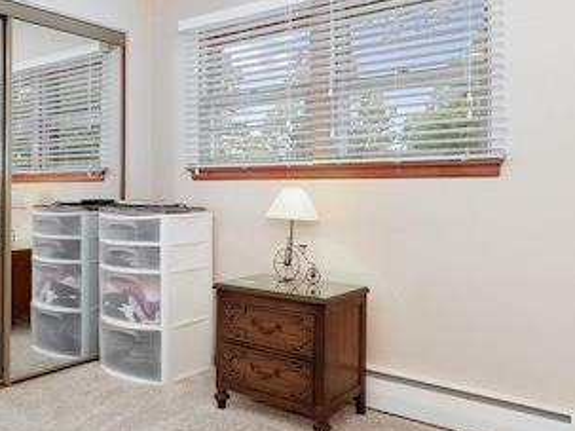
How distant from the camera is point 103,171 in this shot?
12.4ft

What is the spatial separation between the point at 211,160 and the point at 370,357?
1.56m

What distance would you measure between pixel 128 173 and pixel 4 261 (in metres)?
1.02

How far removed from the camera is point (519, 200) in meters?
2.62

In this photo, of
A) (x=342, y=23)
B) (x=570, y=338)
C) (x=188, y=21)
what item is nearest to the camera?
(x=570, y=338)

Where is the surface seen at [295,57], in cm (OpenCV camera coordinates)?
(4, -91, 326)

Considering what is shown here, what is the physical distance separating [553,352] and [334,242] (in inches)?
45.5

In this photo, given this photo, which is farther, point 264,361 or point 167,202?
point 167,202

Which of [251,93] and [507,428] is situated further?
[251,93]

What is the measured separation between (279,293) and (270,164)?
91 cm

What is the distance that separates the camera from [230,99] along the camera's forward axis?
356 centimetres

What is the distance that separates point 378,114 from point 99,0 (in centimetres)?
202

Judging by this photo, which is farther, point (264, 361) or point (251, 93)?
point (251, 93)

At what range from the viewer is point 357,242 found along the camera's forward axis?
10.1ft

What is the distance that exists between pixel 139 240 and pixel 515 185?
80.3 inches

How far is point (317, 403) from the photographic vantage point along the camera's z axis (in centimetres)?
263

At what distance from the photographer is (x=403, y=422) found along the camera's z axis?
9.39 ft

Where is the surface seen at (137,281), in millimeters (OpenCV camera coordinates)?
(-891, 388, 3348)

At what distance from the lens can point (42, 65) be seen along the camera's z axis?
3361mm

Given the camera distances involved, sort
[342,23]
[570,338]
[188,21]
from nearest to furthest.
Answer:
[570,338]
[342,23]
[188,21]

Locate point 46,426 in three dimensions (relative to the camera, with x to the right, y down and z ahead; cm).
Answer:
(-115, 99, 269)

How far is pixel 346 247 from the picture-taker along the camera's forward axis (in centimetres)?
313

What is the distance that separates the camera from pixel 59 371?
349 cm
